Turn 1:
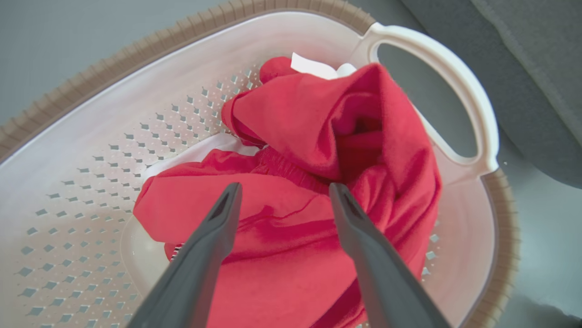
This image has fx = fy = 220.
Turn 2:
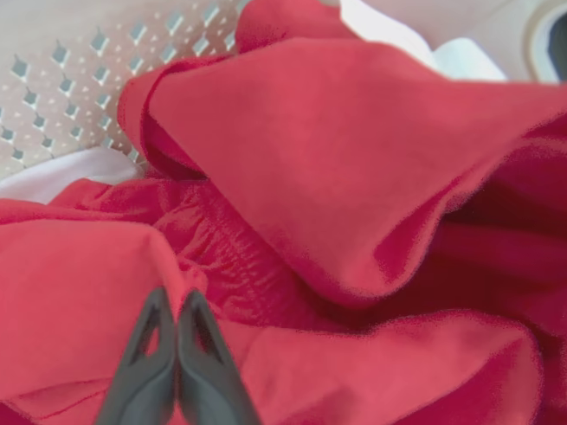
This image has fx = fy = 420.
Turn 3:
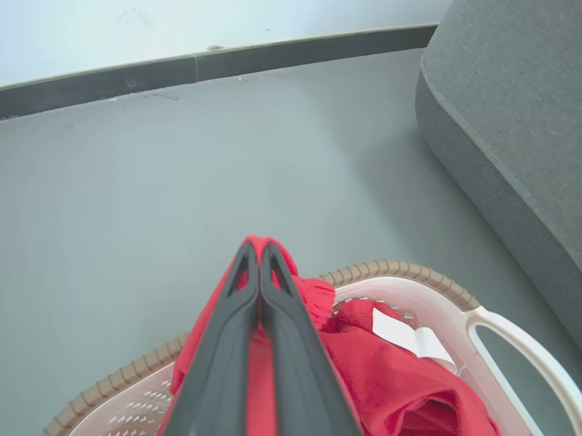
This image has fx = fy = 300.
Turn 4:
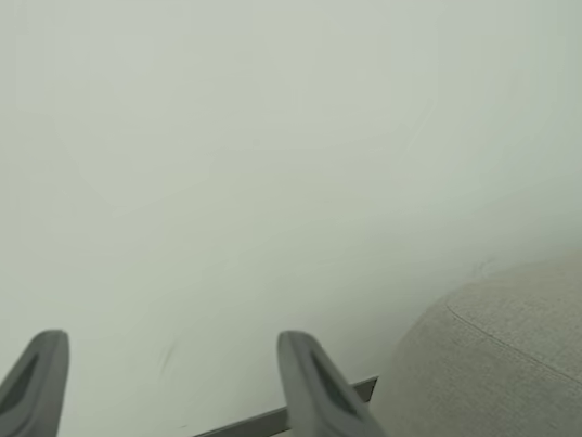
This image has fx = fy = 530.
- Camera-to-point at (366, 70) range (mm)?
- Approximately 716 millimetres.
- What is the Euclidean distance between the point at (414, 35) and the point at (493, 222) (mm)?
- Approximately 376 millimetres.
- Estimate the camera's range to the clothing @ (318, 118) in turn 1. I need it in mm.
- Approximately 119 millimetres.
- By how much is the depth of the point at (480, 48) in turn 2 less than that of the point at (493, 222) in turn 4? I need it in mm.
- 819 millimetres.
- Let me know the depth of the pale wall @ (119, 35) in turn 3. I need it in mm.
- Approximately 428 millimetres.
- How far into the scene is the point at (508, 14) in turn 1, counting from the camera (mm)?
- Approximately 192 millimetres.
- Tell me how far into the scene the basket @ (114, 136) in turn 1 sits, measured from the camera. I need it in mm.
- Approximately 176 millimetres.
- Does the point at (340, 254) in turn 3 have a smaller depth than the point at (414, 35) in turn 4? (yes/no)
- Yes.
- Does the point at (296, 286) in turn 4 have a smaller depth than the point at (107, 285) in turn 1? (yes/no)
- No.
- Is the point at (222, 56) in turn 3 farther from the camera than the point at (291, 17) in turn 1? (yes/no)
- Yes.
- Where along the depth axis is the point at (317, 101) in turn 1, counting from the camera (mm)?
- Approximately 120 millimetres.
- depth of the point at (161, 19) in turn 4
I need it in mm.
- Approximately 552 millimetres.
